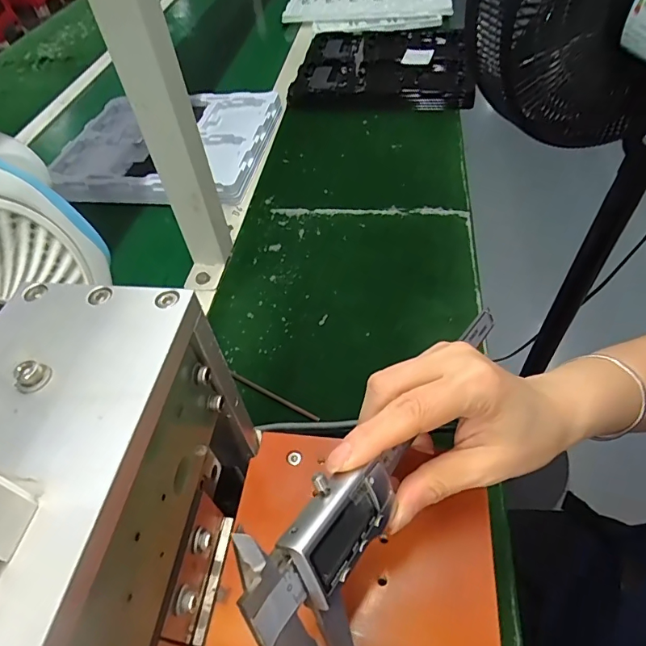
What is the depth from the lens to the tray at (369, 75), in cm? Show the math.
Opposite edges: (290, 85), (474, 83)
Actual size across the line of sight ≈ 34.7 cm
Apparent size = sqrt((474 - 290)^2 + (85 - 83)^2) = 184 px
Focal length ≈ 450 px
Depth = focal length * actual size / apparent size = 450 * 34.7 / 184 = 84.9 cm
